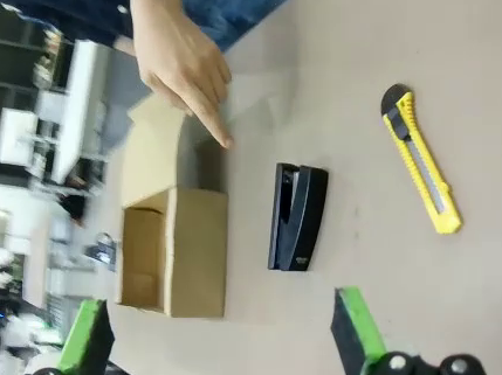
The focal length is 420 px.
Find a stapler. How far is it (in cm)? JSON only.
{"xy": [297, 216], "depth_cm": 42.6}
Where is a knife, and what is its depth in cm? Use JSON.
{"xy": [423, 161], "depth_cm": 32.6}
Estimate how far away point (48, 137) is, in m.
4.996
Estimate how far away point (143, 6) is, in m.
0.459
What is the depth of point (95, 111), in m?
2.021
